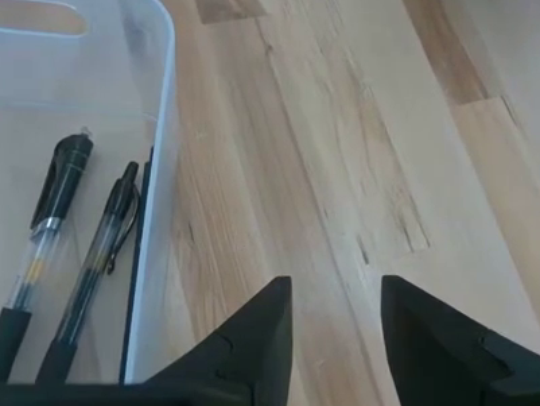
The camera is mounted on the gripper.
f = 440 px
Measured point to point, the surface at (162, 347) and the surface at (414, 33) are 23.8 cm apart.
The distance between the camera and the surface at (174, 304) comes out to 21.2 cm.
Along the camera's viewing axis, the surface at (362, 347) is 21.2 cm out.
Of the surface at (286, 252) and the surface at (327, 69), the more remote from the camera is the surface at (327, 69).
